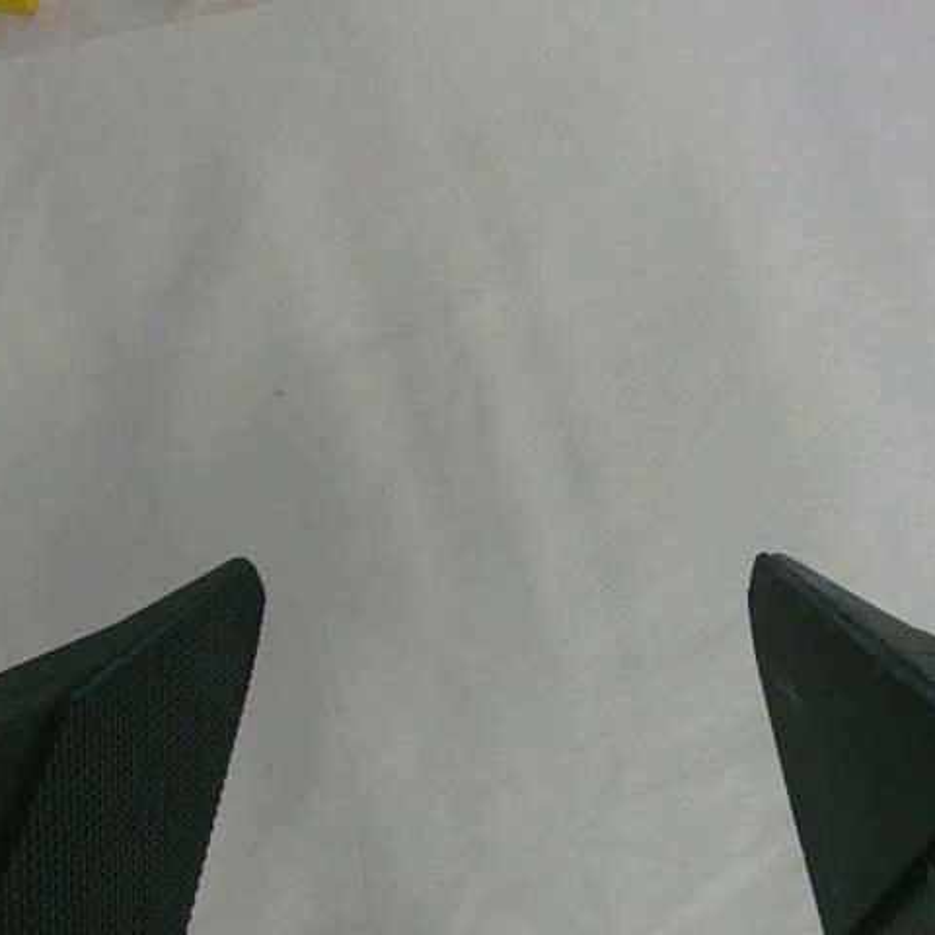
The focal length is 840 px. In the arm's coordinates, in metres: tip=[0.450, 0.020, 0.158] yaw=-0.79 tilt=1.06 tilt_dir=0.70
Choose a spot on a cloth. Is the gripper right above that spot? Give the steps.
Cloth: pixel (493, 310)
Spot straight below the gripper: (450, 599)
Gap right in the picture ≈ 0.014 m
Gap up in the picture ≈ 0.100 m
Picture right, in the arm's axes = (cos(yaw), sin(yaw)) = (cos(-0.79), sin(-0.79)) = (0.704, -0.710)
Picture up, in the arm's axes = (-sin(yaw), cos(yaw)) = (0.710, 0.704)
Move = gap right × picture right + gap up × picture up = 0.014 × (0.704, -0.710) + 0.100 × (0.710, 0.704) = (0.081, 0.060) m
Goal = tip + move = (0.450, 0.020) + (0.081, 0.060) = (0.531, 0.080) m
Distance to move = √(0.081² + 0.060²) = 0.101 m
Lined up (within 0.02 m)? 0.101 ≥ 0.02, so no
